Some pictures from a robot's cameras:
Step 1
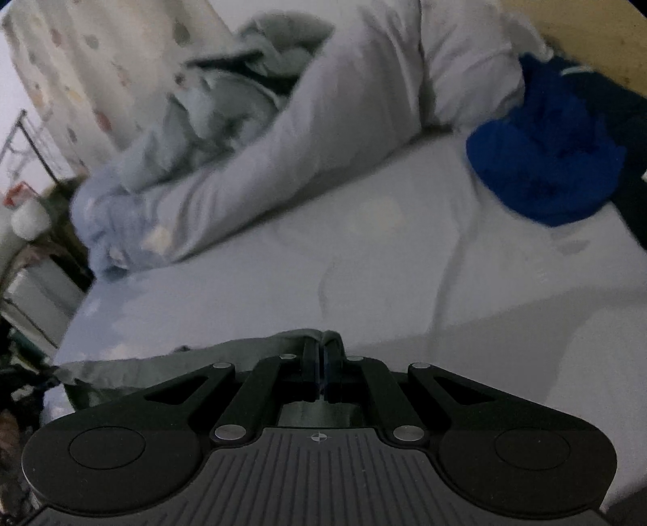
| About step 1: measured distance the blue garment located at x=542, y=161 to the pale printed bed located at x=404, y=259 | 10.7 inches. |
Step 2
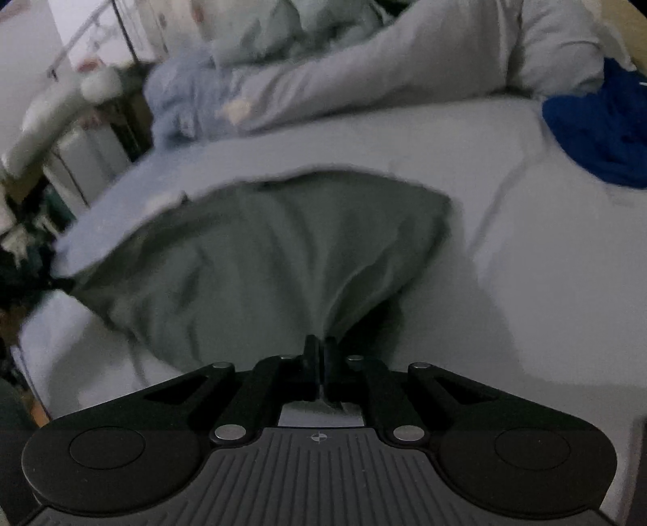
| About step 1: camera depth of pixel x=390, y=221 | 18.1 inches. |
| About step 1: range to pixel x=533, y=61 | 16.1 inches. |
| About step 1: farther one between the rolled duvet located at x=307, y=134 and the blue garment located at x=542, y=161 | The rolled duvet. |
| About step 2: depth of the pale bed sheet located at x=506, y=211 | 11.3 inches. |
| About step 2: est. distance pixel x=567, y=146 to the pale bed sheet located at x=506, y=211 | 9.3 inches. |
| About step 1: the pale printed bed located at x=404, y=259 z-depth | 15.6 inches. |
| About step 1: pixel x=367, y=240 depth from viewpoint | 17.8 inches. |
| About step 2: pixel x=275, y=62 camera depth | 25.5 inches. |
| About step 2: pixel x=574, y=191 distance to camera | 10.9 inches. |
